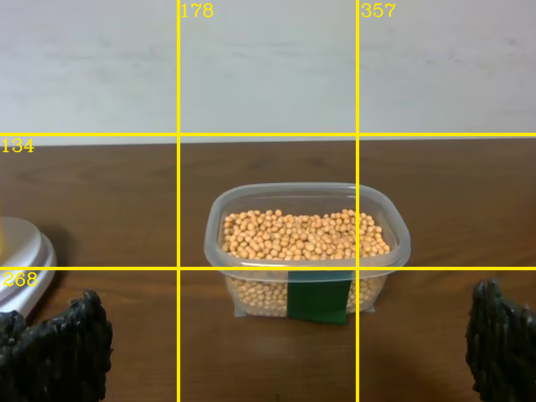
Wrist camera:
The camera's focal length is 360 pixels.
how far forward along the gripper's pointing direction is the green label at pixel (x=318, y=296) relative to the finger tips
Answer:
14.3 cm
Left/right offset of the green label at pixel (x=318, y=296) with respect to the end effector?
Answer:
2.8 cm to the right
